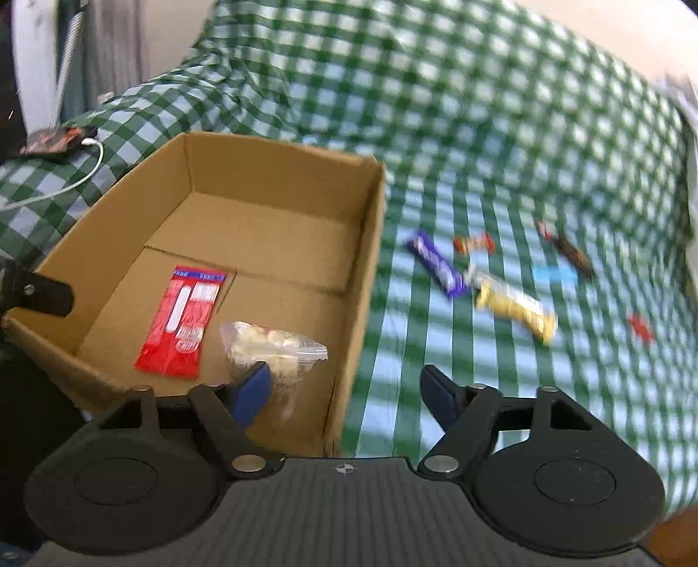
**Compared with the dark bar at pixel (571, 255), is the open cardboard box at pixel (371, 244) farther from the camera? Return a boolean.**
False

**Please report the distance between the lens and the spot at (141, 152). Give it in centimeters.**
I'd estimate 37.7 cm.

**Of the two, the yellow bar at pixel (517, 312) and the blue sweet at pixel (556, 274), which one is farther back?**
The blue sweet is deeper.

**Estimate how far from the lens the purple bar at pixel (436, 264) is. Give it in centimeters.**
43.5 cm.

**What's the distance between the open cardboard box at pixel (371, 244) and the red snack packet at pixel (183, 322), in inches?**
About 7.6 in apart.

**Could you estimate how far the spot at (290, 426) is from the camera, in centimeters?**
About 25.3 cm from the camera.

